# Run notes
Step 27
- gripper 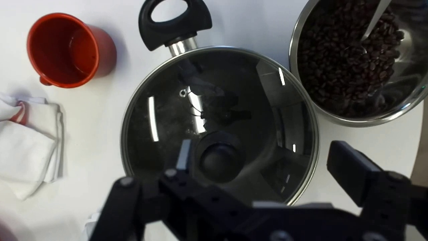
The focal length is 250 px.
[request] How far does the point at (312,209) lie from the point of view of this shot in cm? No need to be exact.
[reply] 10 centimetres.
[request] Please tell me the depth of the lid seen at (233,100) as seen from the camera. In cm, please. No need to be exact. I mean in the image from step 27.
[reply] 29 centimetres.
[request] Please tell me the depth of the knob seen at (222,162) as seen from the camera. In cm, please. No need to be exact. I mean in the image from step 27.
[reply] 25 centimetres.
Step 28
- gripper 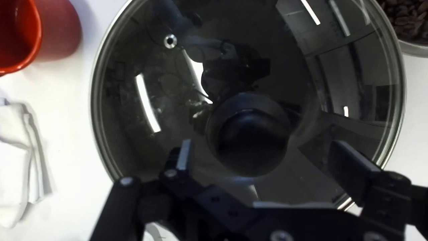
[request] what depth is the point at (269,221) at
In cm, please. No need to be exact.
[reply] 8 centimetres.
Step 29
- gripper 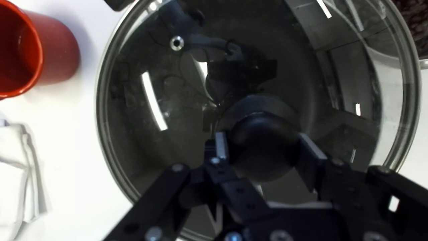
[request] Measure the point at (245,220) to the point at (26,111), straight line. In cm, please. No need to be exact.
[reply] 35 centimetres.
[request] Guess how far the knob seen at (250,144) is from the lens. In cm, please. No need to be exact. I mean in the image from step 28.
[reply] 15 centimetres.
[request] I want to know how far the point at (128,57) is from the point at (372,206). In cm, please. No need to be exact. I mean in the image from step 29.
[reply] 17 centimetres.
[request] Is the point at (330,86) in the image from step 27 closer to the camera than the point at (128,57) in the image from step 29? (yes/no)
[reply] No.
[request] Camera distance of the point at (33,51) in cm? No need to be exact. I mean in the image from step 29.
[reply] 30 centimetres.
